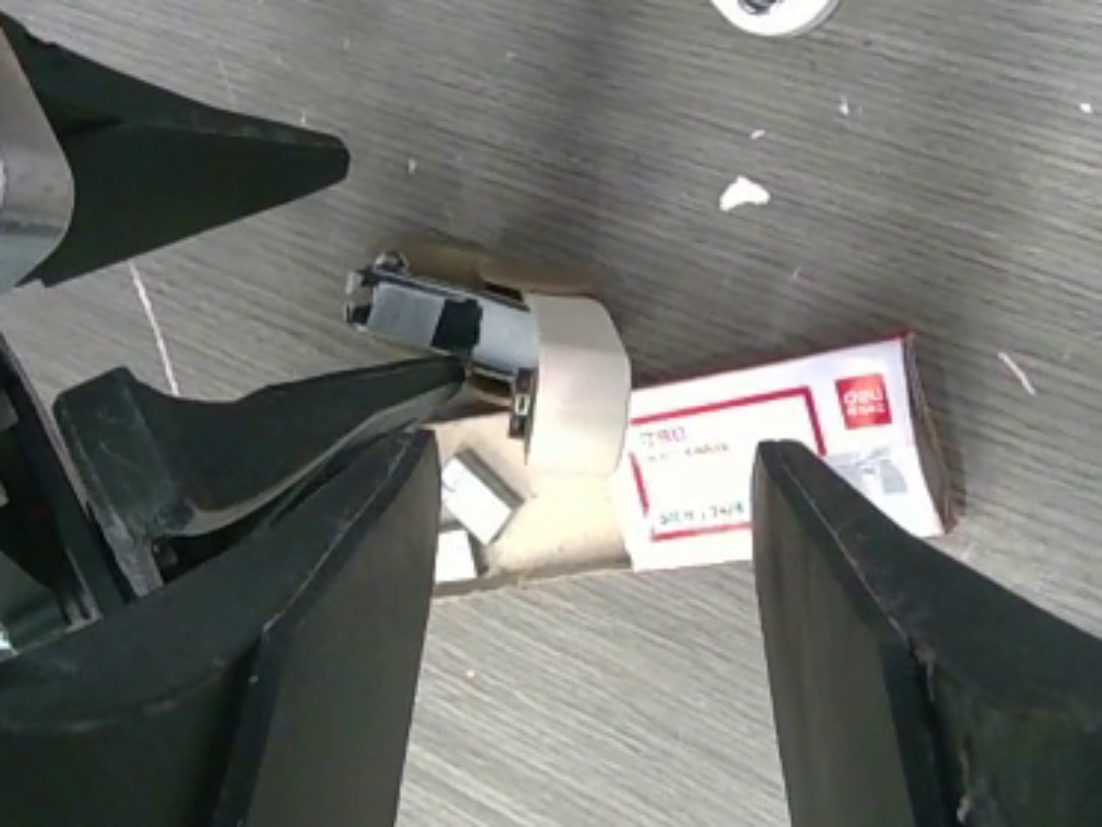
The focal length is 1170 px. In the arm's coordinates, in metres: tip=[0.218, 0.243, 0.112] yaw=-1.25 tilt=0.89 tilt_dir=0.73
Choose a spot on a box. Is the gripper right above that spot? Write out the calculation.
Box: pixel (851, 401)
Spot straight below the gripper: (800, 383)
Error right in the image ≈ 0.010 m
Error up in the image ≈ -0.002 m
Image right, in the arm's axes = (cos(yaw), sin(yaw)) = (cos(-1.25), sin(-1.25)) = (0.315, -0.949)
Image up, in the arm's axes = (-sin(yaw), cos(yaw)) = (0.949, 0.315)
Move = error right × image right + error up × image up = 0.010 × (0.315, -0.949) + (-0.002) × (0.949, 0.315) = (0.001, -0.010) m
New position = tip + move = (0.218, 0.243) + (0.001, -0.010) = (0.219, 0.233) m
Distance to move = √(0.001² + (-0.010)²) = 0.010 m
Lined up (within 0.02 m)? 0.010 < 0.02, so yes
